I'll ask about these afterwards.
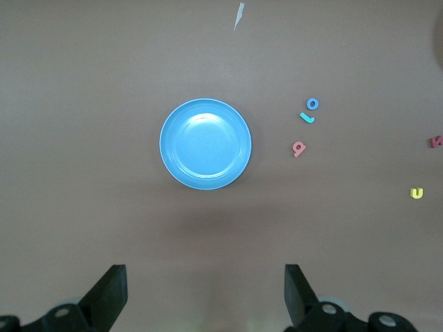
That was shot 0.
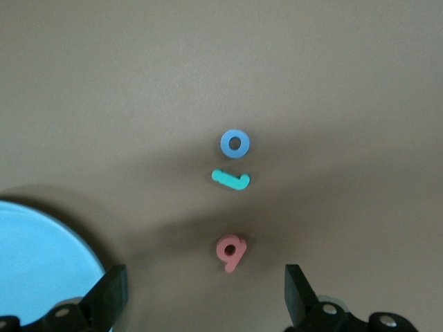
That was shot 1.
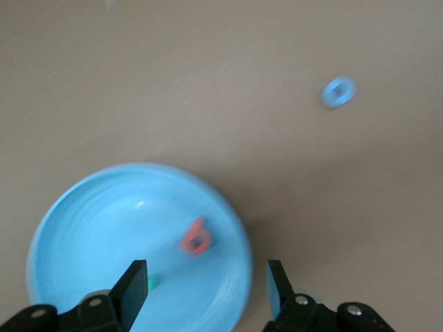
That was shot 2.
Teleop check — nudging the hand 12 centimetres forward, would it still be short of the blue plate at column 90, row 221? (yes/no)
No.
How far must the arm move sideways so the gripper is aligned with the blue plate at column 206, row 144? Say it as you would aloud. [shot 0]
Left by three centimetres.
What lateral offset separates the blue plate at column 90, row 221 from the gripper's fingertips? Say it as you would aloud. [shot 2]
Left by twelve centimetres.
